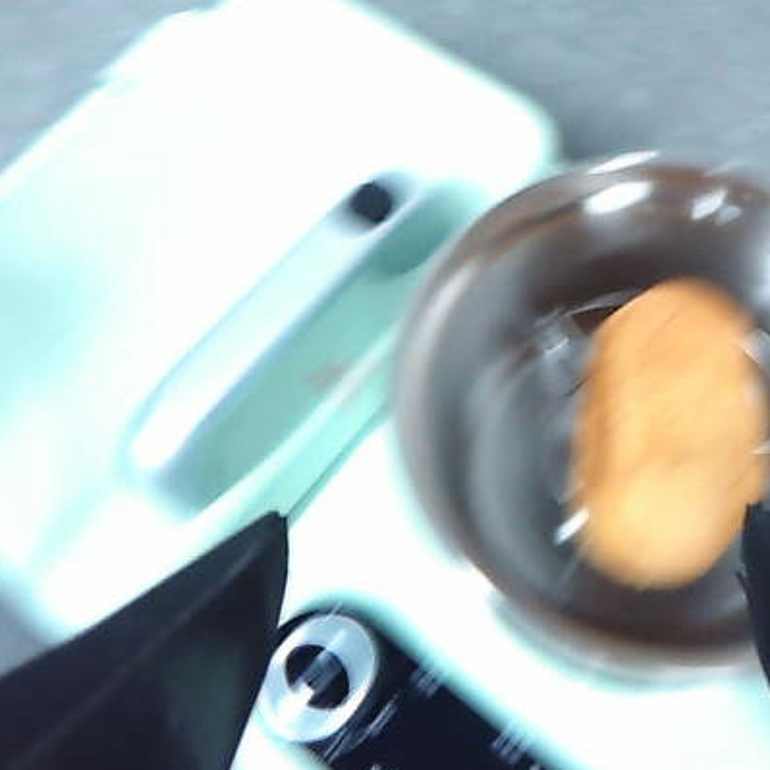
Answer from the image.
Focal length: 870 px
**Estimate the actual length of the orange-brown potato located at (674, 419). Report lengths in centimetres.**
I make the orange-brown potato located at (674, 419) about 8.8 cm.

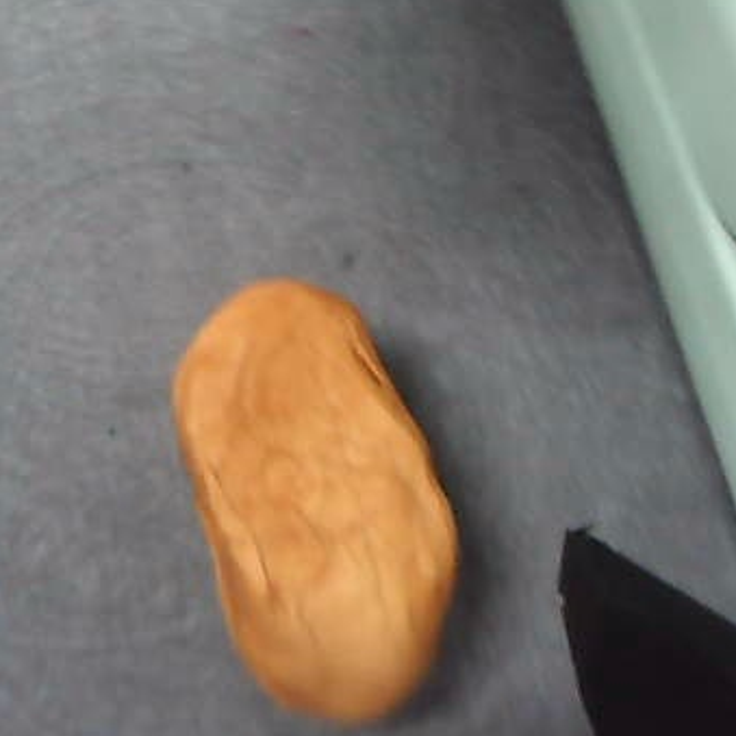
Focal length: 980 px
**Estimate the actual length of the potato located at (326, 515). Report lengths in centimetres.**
I make the potato located at (326, 515) about 9.1 cm.

